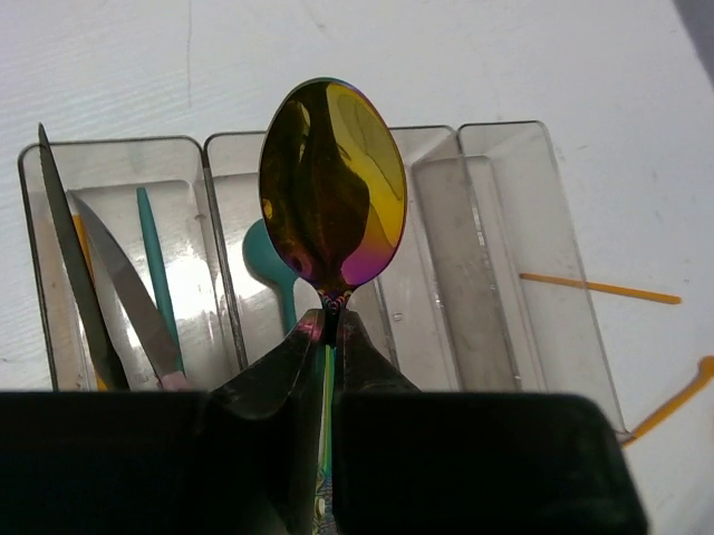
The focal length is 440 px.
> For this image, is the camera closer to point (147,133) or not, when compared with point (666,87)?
Yes.
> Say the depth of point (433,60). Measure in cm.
35.7
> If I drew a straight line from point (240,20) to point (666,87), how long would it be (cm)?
45.2
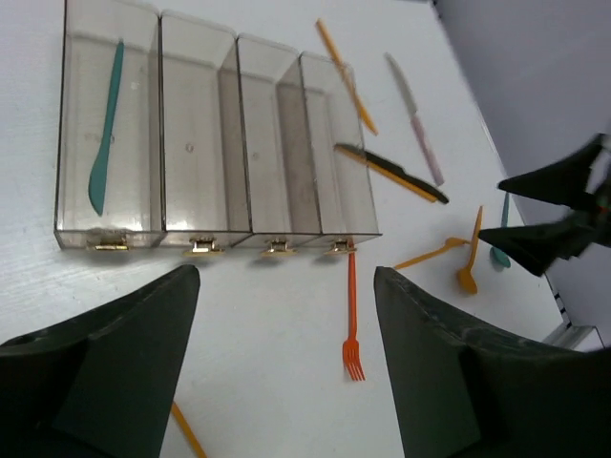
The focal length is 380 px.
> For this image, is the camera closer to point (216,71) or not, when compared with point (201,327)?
No.
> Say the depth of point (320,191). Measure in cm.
48.2
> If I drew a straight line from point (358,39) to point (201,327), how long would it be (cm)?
49.5
